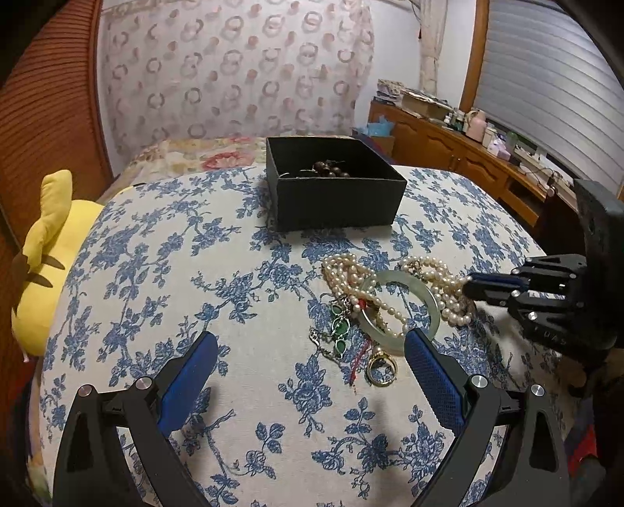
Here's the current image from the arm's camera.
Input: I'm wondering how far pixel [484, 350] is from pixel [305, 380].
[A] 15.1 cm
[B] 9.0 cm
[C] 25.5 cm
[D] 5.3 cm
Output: [A] 15.1 cm
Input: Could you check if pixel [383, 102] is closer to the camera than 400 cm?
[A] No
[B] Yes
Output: [B] Yes
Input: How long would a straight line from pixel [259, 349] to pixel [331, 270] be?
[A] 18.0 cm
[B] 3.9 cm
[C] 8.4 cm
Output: [C] 8.4 cm
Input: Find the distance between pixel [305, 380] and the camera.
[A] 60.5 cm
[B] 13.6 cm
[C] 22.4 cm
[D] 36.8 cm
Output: [B] 13.6 cm
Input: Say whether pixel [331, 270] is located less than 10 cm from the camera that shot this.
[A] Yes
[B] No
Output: [B] No
